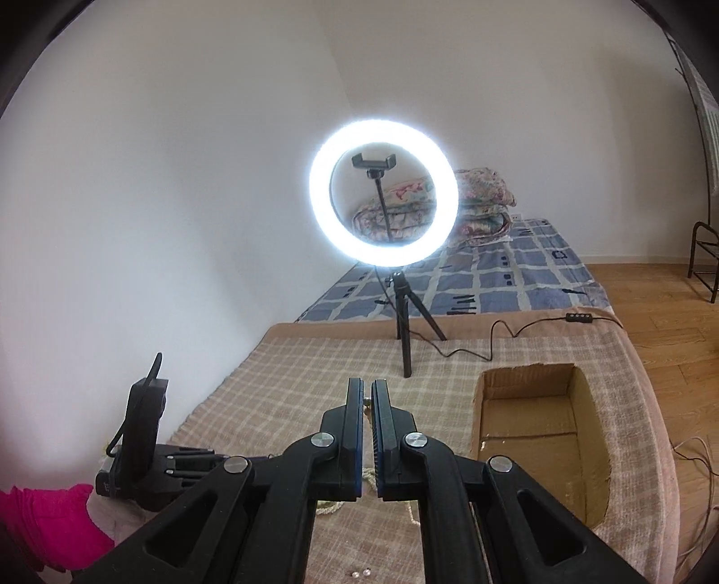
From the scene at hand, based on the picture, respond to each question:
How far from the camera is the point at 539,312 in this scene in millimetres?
564

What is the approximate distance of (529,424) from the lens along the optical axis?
33.2cm

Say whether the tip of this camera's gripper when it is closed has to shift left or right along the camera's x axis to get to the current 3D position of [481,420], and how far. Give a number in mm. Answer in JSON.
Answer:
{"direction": "right", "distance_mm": 182}

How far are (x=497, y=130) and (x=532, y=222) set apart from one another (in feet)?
1.838

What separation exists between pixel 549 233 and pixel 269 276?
1230mm

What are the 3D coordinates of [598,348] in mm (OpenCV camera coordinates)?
(467, 71, 393)

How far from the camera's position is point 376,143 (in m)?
0.369

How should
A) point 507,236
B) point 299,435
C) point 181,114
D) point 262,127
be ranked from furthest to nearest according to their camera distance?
point 507,236 > point 262,127 > point 181,114 > point 299,435

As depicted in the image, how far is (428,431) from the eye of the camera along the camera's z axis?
397 millimetres

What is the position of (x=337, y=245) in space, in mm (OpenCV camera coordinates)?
(-46, -125, 507)

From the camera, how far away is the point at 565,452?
26.8 centimetres

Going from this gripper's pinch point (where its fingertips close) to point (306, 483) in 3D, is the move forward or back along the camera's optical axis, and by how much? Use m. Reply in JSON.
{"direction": "back", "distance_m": 0.072}

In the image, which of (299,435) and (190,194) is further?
(190,194)

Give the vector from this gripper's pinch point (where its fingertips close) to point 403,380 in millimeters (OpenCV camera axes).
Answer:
(81, 96, 393)

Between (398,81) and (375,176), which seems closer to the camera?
(375,176)

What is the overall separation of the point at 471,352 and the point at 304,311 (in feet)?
2.207

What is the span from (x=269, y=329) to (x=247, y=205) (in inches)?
16.05

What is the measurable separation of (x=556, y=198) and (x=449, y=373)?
1422 mm

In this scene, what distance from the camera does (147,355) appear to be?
50.1 cm

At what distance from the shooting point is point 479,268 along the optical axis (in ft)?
3.024

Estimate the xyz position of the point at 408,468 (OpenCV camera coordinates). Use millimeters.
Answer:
(13, 43, 67)

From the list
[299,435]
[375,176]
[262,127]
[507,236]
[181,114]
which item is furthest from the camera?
[507,236]

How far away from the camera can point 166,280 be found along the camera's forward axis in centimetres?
55.3

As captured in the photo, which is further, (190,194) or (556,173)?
(556,173)

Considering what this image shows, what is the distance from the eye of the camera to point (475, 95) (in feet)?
3.589

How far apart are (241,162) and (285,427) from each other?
790 millimetres

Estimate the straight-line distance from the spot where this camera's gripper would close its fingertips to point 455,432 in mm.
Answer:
322
